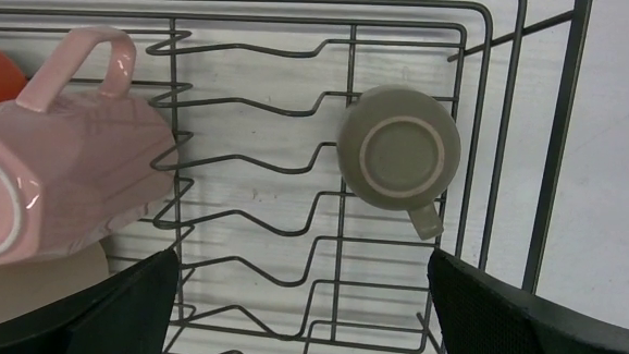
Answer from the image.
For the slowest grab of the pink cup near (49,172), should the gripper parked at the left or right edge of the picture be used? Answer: Right.
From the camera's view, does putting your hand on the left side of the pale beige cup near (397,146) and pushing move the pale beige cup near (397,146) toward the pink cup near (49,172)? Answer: No.
